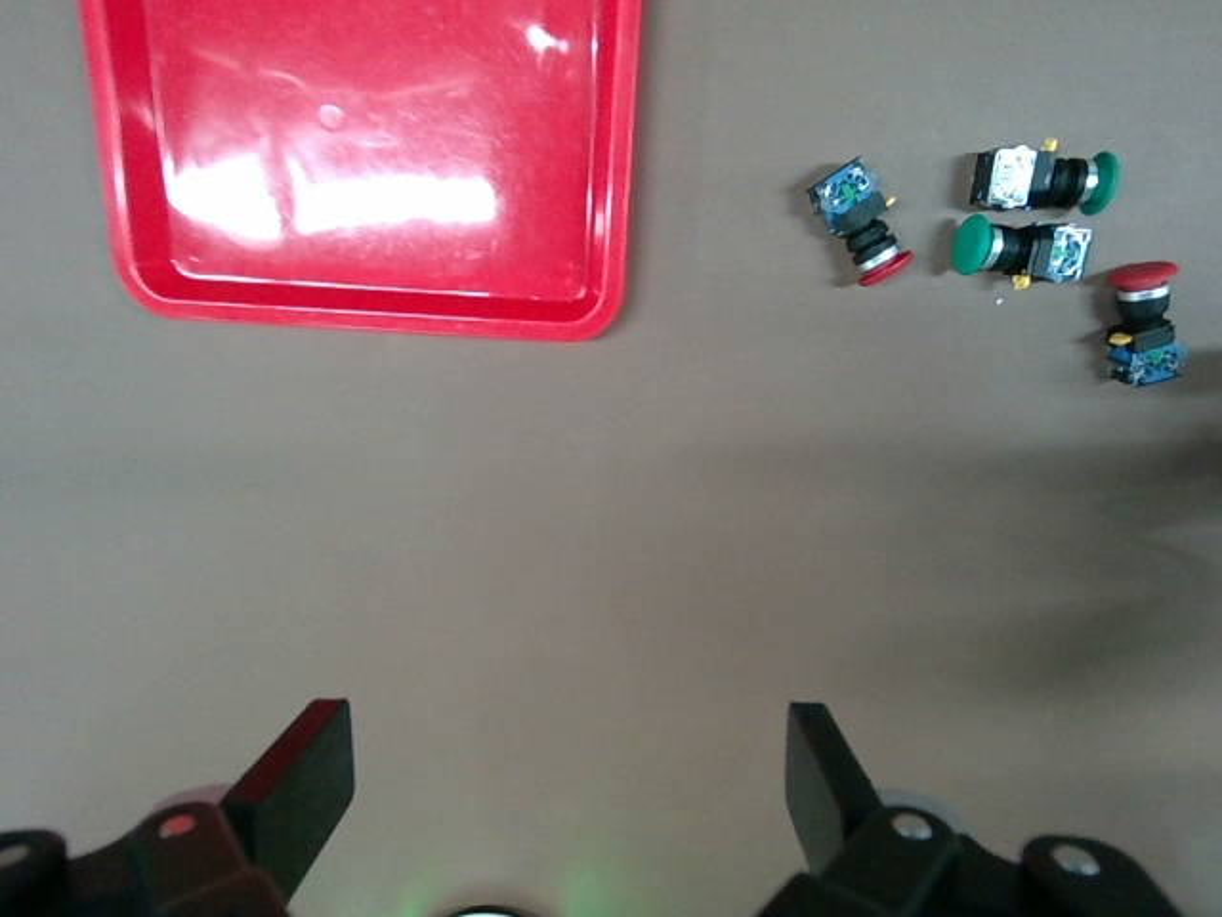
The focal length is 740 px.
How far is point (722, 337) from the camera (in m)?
0.521
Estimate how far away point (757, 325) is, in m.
0.519
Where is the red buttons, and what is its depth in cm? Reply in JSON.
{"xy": [863, 220], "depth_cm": 47.1}
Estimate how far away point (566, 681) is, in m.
0.600
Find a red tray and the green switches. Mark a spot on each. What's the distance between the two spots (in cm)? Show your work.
Red tray: pixel (361, 318), depth ≈ 49.1 cm
Green switches: pixel (1022, 243), depth ≈ 47.8 cm
Offset across the image ≈ 43.6 cm
Depth offset = 49.1 - 47.8 = 1.3 cm
Straight-line distance = √(offset across the image² + depth offset²) = √(43.6² + 1.3²) = 43.6 cm
